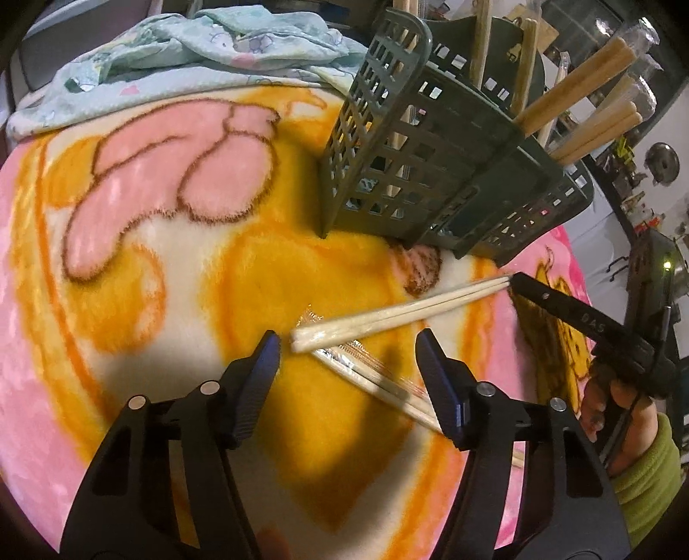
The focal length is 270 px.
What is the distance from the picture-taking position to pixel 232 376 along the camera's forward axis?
8.0 centimetres

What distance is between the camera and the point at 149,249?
106 millimetres

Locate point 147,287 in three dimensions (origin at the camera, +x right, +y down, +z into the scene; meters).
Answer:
(-0.091, 0.006, 0.099)

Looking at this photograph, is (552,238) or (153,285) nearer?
(153,285)

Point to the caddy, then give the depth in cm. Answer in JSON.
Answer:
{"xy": [432, 168], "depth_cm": 11.5}

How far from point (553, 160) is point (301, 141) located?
0.574ft

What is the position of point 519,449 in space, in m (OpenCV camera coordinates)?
(0.132, 0.131, 0.134)

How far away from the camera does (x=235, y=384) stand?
0.077 meters

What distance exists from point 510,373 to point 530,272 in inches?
5.07

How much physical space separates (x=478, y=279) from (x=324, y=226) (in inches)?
5.04

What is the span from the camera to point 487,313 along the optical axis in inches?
7.01

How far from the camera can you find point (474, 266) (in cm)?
19.7

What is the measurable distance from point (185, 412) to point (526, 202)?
19.9cm

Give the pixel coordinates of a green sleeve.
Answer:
[646,474]

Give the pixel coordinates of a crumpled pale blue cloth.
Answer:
(181,60)

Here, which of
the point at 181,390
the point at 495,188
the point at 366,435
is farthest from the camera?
the point at 495,188

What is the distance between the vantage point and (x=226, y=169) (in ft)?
0.474

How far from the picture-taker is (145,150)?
0.413ft

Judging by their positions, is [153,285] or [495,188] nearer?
[153,285]

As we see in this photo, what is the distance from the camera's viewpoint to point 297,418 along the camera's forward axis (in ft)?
0.335
